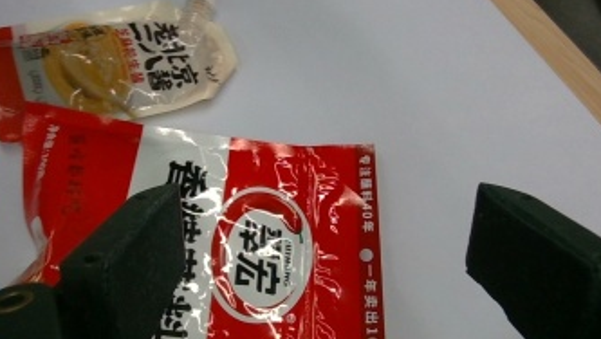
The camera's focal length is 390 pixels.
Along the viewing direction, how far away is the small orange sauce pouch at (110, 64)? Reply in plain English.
From the lens, the small orange sauce pouch at (110, 64) is about 25.8 cm away.

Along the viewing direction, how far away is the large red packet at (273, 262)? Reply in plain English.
From the lens, the large red packet at (273, 262) is about 24.1 cm away.

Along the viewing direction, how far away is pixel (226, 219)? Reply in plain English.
From the lens, pixel (226, 219) is about 24.9 cm away.

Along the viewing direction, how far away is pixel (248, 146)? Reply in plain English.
From the lens, pixel (248, 146) is about 27.3 cm away.

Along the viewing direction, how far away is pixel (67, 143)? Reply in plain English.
From the lens, pixel (67, 143) is about 22.8 cm away.

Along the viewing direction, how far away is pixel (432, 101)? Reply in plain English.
From the lens, pixel (432, 101) is about 33.0 cm away.

